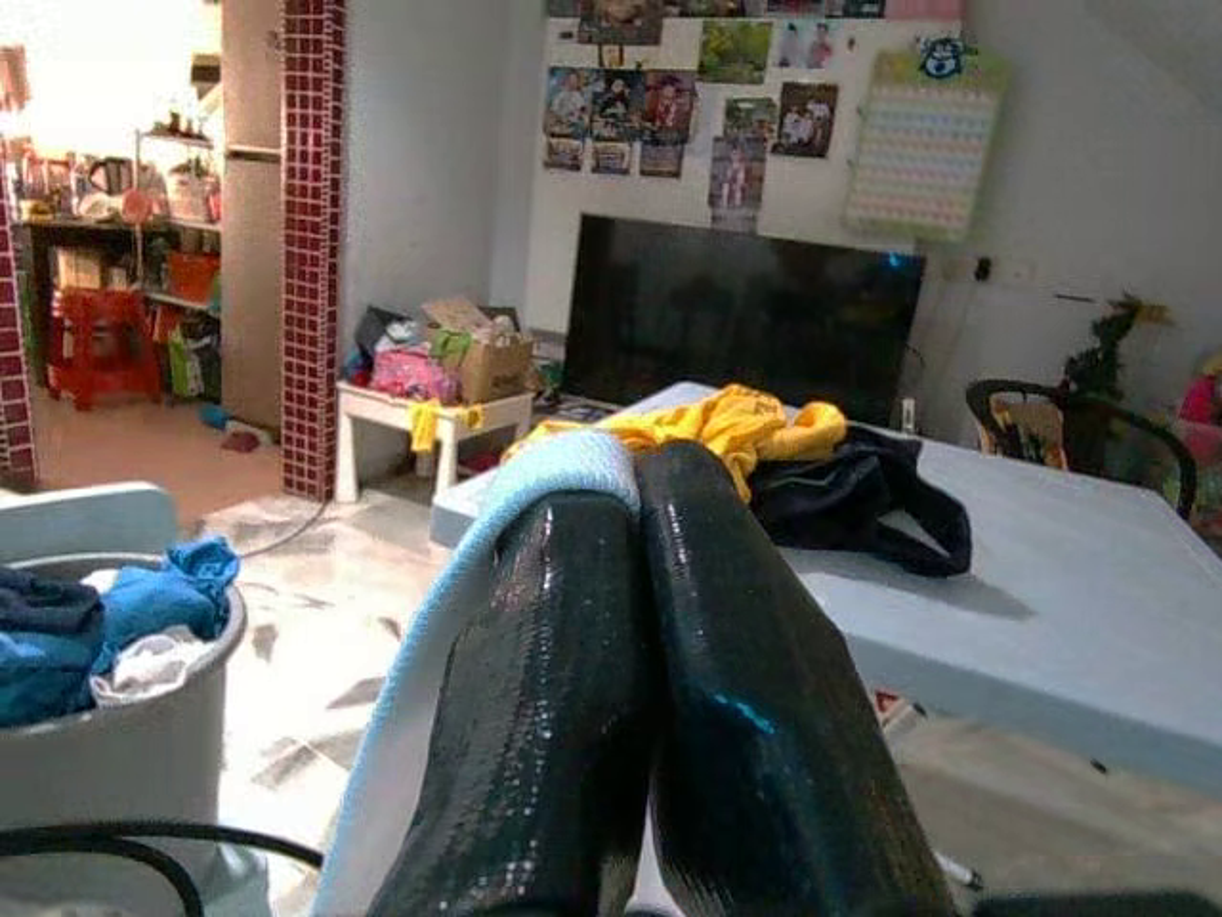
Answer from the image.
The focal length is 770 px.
Operator: The length of the white garment at (155, 667) is what, in mm? A rough figure will do.
Robot: Approximately 115mm.
Operator: distance the white garment at (155, 667) and the cloth at (829, 505)
Report lengths in mm. A rough figure will do.
Robot: They're about 663mm apart.
Operator: Could you estimate how far the white garment at (155, 667) is from the camera, in mm? A rough figure will do.
Robot: Somewhere near 717mm.
